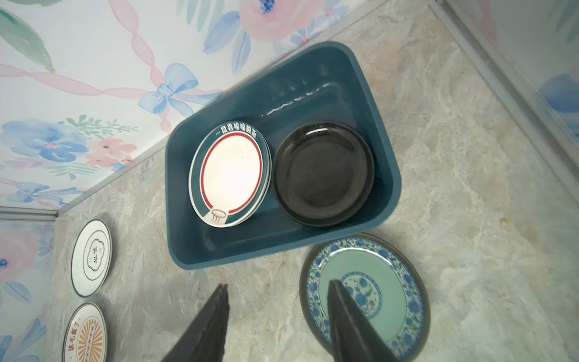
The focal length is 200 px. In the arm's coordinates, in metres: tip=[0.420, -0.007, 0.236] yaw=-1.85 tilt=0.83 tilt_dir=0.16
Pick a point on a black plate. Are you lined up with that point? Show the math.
Black plate: pixel (322, 175)
Going straight down, the gripper lands at: (342, 260)
Gap right in the image: about -0.018 m
Gap up in the image: about 0.113 m
Image right, in the arm's axes = (cos(yaw), sin(yaw)) = (cos(-1.85), sin(-1.85)) = (-0.276, -0.961)
Image up, in the arm's axes = (-sin(yaw), cos(yaw)) = (0.961, -0.276)
Move = gap right * image right + gap up * image up = -0.018 * (-0.276, -0.961) + 0.113 * (0.961, -0.276) = (0.114, -0.014) m
Goal = tip + move = (0.420, -0.007) + (0.114, -0.014) = (0.534, -0.021) m
Distance to move = sqrt(0.114^2 + (-0.014)^2) = 0.115 m
Lined up (within 0.02 m)? 0.115 >= 0.02, so no
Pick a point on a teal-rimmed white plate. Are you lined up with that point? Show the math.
Teal-rimmed white plate: pixel (230, 171)
Going straight down, the gripper lands at: (342, 260)
Gap right in the image: about -0.184 m
Gap up in the image: about 0.138 m
Image right, in the arm's axes = (cos(yaw), sin(yaw)) = (cos(-1.85), sin(-1.85)) = (-0.276, -0.961)
Image up, in the arm's axes = (-sin(yaw), cos(yaw)) = (0.961, -0.276)
Move = gap right * image right + gap up * image up = -0.184 * (-0.276, -0.961) + 0.138 * (0.961, -0.276) = (0.183, 0.139) m
Goal = tip + move = (0.420, -0.007) + (0.183, 0.139) = (0.603, 0.132) m
Distance to move = sqrt(0.183^2 + 0.139^2) = 0.230 m
Lined up (within 0.02 m)? 0.230 >= 0.02, so no
